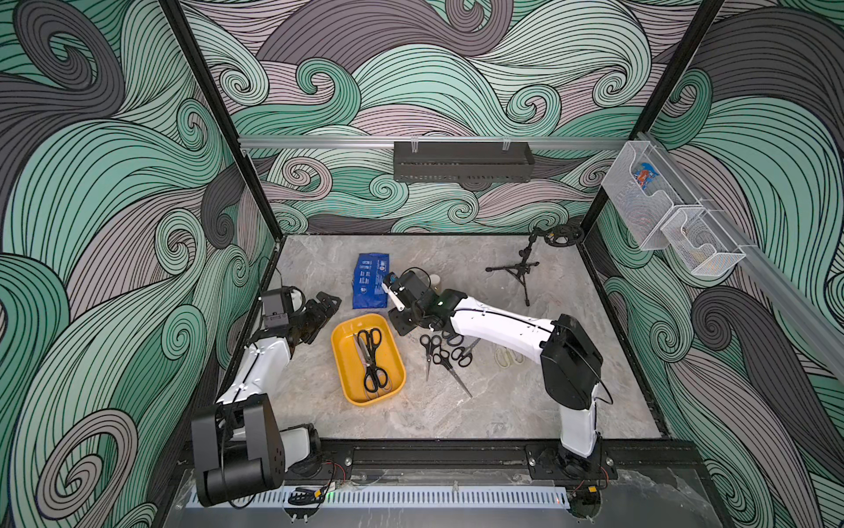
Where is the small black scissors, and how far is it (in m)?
(464, 355), 0.923 m
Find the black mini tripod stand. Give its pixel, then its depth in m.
(570, 236), 0.835 m
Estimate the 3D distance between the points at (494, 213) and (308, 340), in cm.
79.7
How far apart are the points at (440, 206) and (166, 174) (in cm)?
80.5
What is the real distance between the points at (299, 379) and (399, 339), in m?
0.298
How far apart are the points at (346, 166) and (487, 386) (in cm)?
79.8
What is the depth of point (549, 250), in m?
1.187
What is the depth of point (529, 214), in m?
1.217
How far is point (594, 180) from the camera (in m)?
1.094
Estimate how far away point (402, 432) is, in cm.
79.4
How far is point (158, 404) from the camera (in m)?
0.696
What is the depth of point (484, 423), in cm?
80.9
